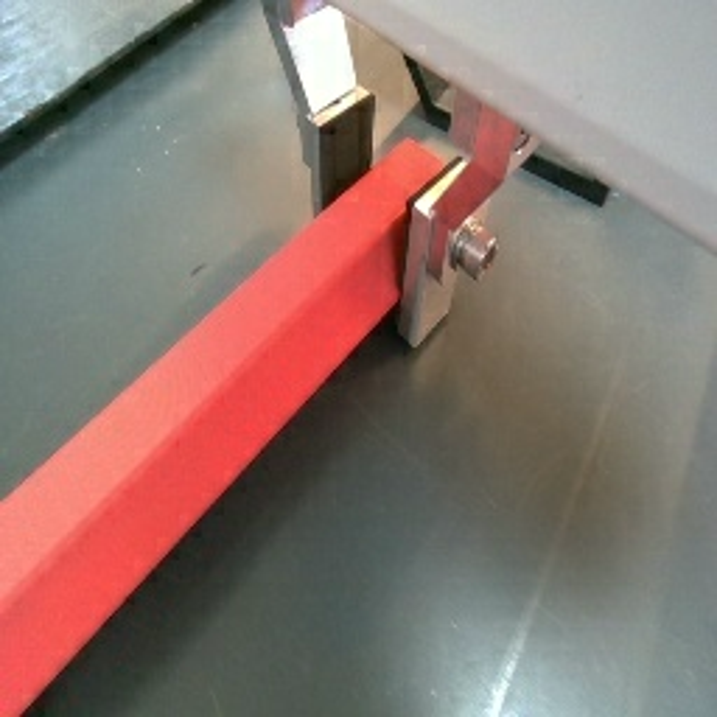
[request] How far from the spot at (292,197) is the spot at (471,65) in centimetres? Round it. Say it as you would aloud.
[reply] Twelve centimetres.
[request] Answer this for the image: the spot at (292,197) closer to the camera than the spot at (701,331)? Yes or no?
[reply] No.
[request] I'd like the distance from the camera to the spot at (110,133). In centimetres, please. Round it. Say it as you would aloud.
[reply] Twenty-one centimetres.
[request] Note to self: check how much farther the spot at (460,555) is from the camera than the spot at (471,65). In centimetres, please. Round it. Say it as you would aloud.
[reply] Four centimetres.
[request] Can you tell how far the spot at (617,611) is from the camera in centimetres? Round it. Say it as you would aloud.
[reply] Eleven centimetres.
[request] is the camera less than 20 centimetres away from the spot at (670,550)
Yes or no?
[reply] Yes.
